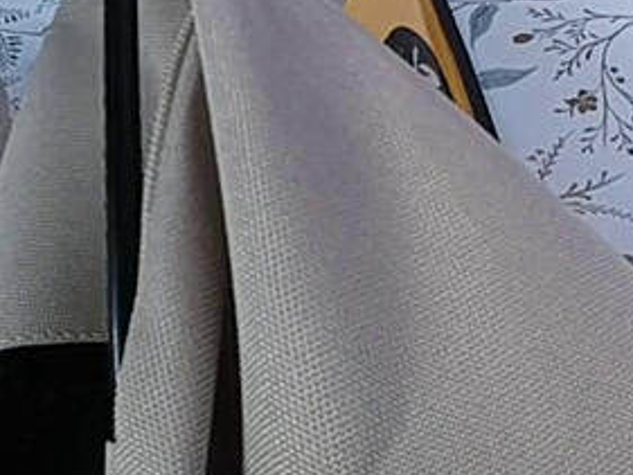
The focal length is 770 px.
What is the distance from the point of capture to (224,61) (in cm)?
11.0

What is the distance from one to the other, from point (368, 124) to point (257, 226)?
2.7 cm

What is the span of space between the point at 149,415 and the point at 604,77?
315mm

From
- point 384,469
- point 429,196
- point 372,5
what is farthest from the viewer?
point 372,5

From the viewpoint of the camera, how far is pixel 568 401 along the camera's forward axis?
0.096m

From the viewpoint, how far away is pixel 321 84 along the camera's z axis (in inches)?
4.59

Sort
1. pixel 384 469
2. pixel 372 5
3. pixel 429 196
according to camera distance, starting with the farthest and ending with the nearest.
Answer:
pixel 372 5
pixel 429 196
pixel 384 469

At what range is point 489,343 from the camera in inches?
3.91

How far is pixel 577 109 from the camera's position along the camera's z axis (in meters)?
0.339

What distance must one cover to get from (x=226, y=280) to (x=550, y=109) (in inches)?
10.87

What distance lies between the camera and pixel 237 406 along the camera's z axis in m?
0.094

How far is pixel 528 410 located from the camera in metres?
0.095

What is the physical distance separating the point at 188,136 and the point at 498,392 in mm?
56

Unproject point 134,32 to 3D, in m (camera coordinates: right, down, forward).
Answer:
(-0.029, -0.033, 0.117)

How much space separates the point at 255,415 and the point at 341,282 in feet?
0.066

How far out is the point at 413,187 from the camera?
0.363ft

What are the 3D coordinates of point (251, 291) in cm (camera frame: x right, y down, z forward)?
(-0.8, 0.7, 9.7)

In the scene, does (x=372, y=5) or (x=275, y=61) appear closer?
(x=275, y=61)

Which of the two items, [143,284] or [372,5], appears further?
[372,5]

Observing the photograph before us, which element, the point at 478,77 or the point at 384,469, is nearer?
the point at 384,469

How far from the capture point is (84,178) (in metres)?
0.130

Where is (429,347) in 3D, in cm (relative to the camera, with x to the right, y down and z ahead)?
(1.5, 1.4, 9.8)
